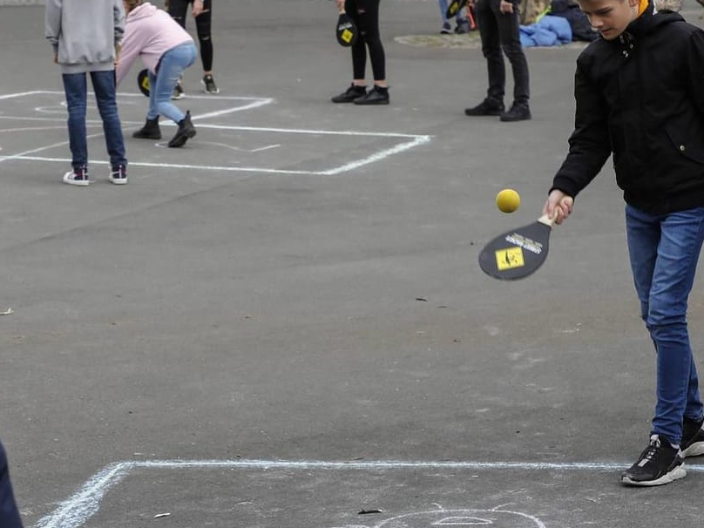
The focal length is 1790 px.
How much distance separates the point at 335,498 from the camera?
6467mm

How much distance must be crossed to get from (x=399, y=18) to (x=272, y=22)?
214cm

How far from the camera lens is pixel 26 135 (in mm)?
16064

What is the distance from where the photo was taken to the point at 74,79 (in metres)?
13.2

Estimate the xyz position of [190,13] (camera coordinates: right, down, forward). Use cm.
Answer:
(-252, -390, 2812)

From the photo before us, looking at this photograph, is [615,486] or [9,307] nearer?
[615,486]

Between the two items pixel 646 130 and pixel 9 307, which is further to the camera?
pixel 9 307

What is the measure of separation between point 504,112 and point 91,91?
5031 mm

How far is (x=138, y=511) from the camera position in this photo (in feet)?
20.9

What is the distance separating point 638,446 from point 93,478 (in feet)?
7.08

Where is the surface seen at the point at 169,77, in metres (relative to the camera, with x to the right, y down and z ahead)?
(-1.54, -1.57, 15.24)

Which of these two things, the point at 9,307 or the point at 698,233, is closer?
the point at 698,233

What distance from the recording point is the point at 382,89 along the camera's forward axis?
17.9m

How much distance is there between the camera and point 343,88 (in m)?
19.3

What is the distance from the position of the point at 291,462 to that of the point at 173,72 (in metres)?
8.63

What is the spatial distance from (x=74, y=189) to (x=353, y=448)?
6.79 meters

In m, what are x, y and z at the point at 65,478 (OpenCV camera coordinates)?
(-1.09, 0.82, 6.80)

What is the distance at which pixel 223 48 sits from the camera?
23333 mm

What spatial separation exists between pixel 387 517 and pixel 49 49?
17.7 m

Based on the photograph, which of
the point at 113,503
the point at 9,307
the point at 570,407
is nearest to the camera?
the point at 113,503

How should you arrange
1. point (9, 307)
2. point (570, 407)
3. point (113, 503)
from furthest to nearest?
point (9, 307) → point (570, 407) → point (113, 503)

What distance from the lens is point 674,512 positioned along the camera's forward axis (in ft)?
20.5

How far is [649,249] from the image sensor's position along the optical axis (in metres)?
6.68
